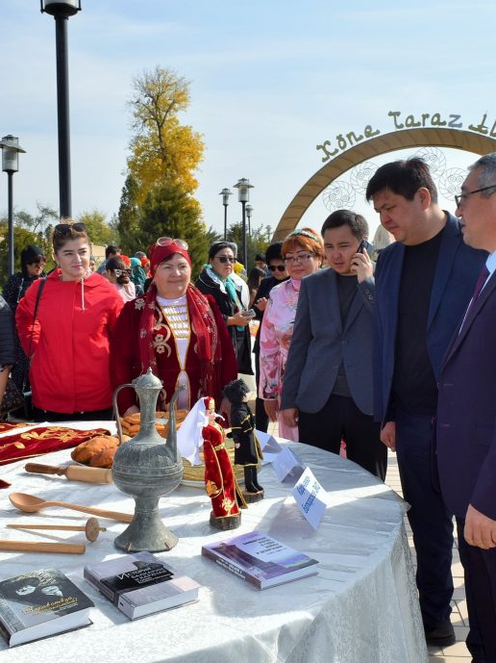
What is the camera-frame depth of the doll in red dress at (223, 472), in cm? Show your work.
Opposite edges: (210, 397), (226, 530)
Actual span across the line of sight ≈ 36.8 cm
Span in the image = √((226 - 210)² + (530 - 397)²) = 134 px
Focal length ≈ 620 px
Distance from the camera = focal length × actual span / span in the image = 620 × 36.8 / 134 = 170.3 cm
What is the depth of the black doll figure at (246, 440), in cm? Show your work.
Opposite edges: (236, 379), (255, 501)
Actual span across the line of sight ≈ 38.6 cm
Span in the image = √((255 - 236)² + (501 - 379)²) = 123 px
Distance from the camera = focal length × actual span / span in the image = 620 × 38.6 / 123 = 194.6 cm
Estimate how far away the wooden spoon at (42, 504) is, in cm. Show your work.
Opposite edges: (8, 498), (130, 522)
Actual span across the line of sight ≈ 36.1 cm
Span in the image = √((130 - 8)² + (522 - 498)²) = 124 px
Distance from the camera = focal length × actual span / span in the image = 620 × 36.1 / 124 = 180.5 cm
